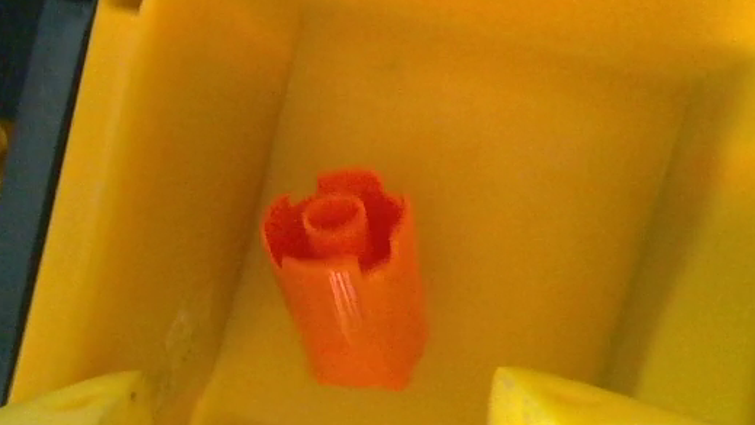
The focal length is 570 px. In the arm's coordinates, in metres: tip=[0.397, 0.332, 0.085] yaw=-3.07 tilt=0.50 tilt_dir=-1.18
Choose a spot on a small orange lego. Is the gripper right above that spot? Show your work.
Small orange lego: at (344, 291)
Where the gripper would land: (345, 344)
Offset right in the image ≈ 0.001 m
Offset up in the image ≈ 0.014 m
Image right, in the arm's axes = (cos(yaw), sin(yaw)) = (cos(-3.07), sin(-3.07)) = (-0.997, -0.072)
Image up, in the arm's axes = (-sin(yaw), cos(yaw)) = (0.072, -0.997)
Move = offset right × image right + offset up × image up = 0.001 × (-0.997, -0.072) + 0.014 × (0.072, -0.997) = (0.000, -0.014) m
Target = tip + move = (0.397, 0.332) + (0.000, -0.014) = (0.397, 0.318) m
Distance to move = √(0.000² + (-0.014)²) = 0.014 m
Lined up (within 0.02 m)? 0.014 < 0.02, so yes
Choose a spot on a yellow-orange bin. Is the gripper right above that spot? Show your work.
Yellow-orange bin: at (479, 22)
Where the gripper would land: (345, 344)
Offset right in the image ≈ 0.030 m
Offset up in the image ≈ 0.073 m
Image right, in the arm's axes = (cos(yaw), sin(yaw)) = (cos(-3.07), sin(-3.07)) = (-0.997, -0.072)
Image up, in the arm's axes = (-sin(yaw), cos(yaw)) = (0.072, -0.997)
Move = offset right × image right + offset up × image up = 0.030 × (-0.997, -0.072) + 0.073 × (0.072, -0.997) = (-0.025, -0.075) m
Target = tip + move = (0.397, 0.332) + (-0.025, -0.075) = (0.372, 0.257) m
Distance to move = √((-0.025)² + (-0.075)²) = 0.079 m
Lined up (within 0.02 m)? 0.079 ≥ 0.02, so no
